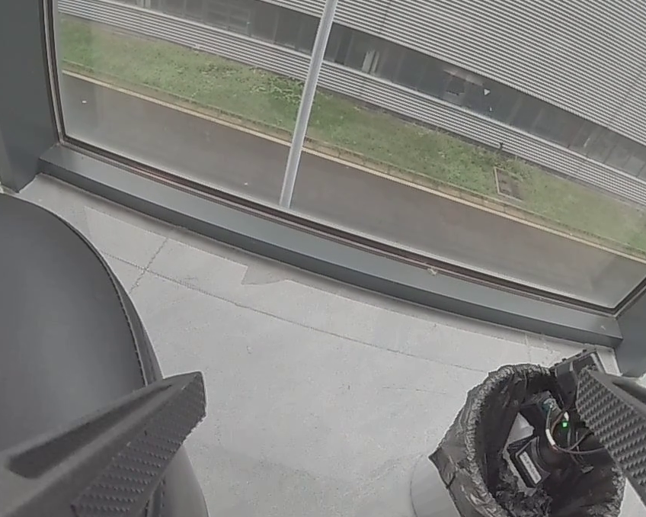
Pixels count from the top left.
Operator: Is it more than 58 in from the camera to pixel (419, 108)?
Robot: No
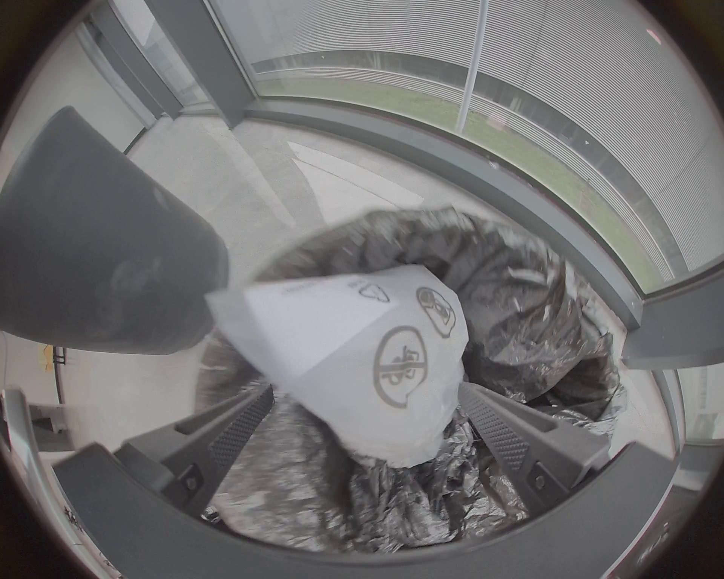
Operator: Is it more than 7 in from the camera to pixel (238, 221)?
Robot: Yes
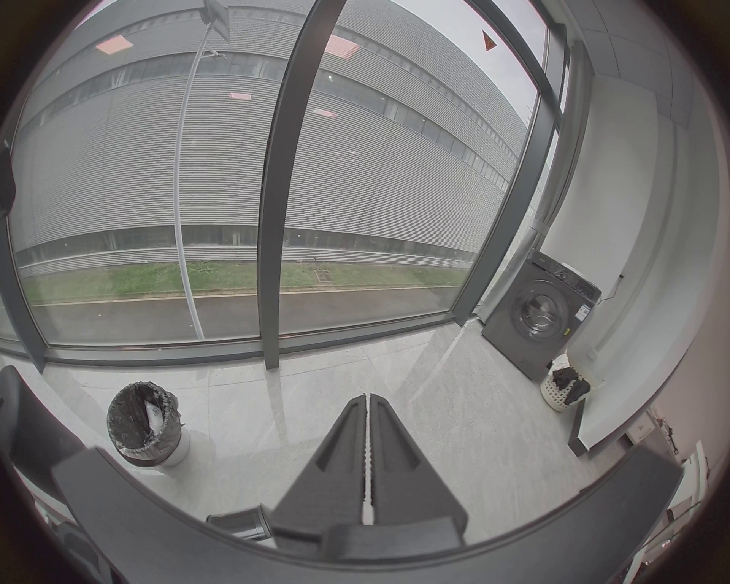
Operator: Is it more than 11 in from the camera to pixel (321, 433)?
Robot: Yes
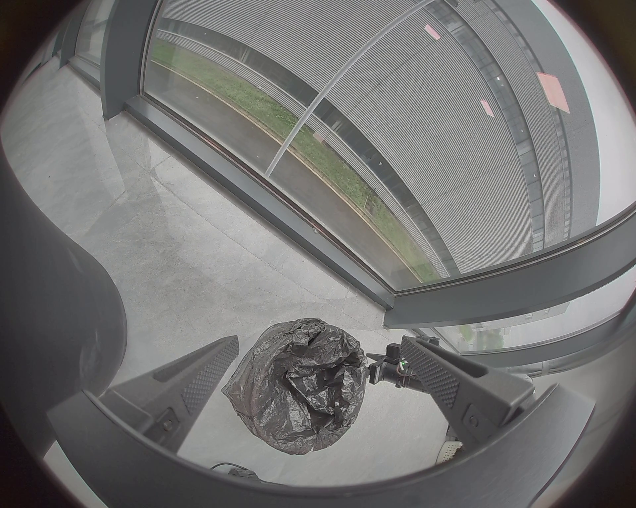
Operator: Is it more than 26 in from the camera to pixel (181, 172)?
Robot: No
